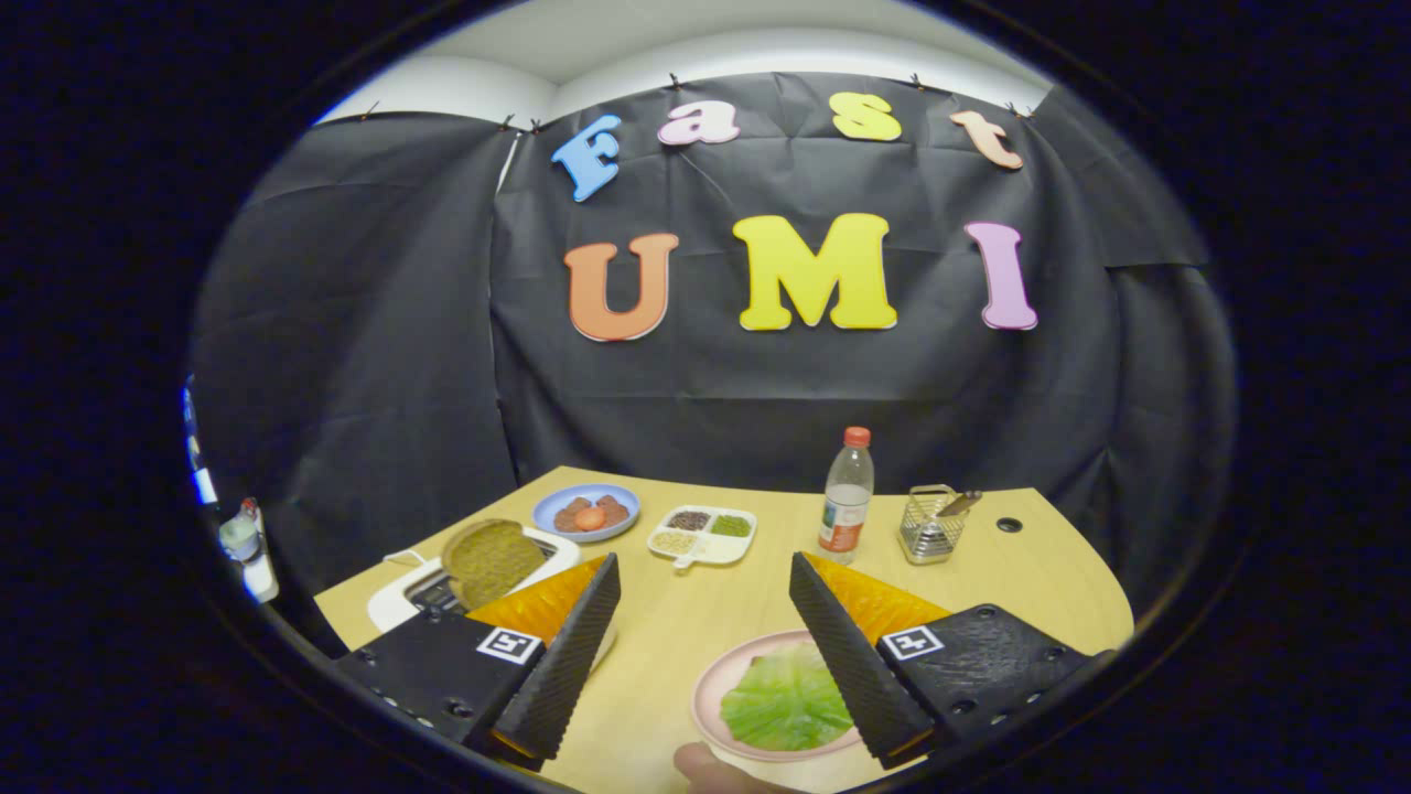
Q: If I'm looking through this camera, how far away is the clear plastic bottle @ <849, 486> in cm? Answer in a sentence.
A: The distance between the lens and the clear plastic bottle @ <849, 486> is 41.7 cm.
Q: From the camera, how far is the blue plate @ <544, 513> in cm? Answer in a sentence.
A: Measured from the camera, the blue plate @ <544, 513> is 58.8 cm away.
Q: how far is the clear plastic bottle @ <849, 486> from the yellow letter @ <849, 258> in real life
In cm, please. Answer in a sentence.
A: The segment joining the yellow letter @ <849, 258> and the clear plastic bottle @ <849, 486> has a length of 60.0 cm.
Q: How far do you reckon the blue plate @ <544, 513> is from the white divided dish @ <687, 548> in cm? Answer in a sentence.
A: The Euclidean distance from the blue plate @ <544, 513> to the white divided dish @ <687, 548> measures 29.6 cm.
